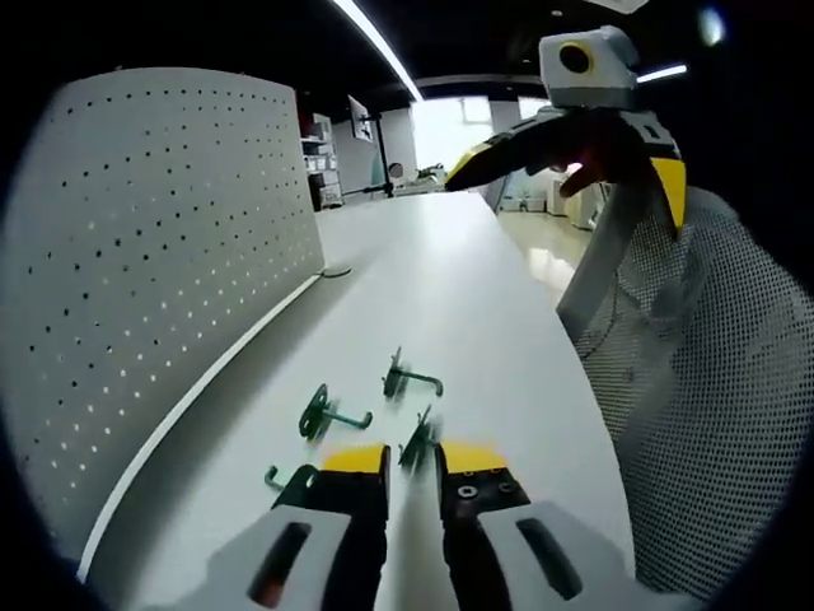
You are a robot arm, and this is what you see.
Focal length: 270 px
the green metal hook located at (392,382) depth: 20cm
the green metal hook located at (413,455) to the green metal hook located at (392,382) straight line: 6cm
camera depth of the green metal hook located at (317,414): 18cm
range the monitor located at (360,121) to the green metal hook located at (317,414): 222cm
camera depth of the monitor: 169cm
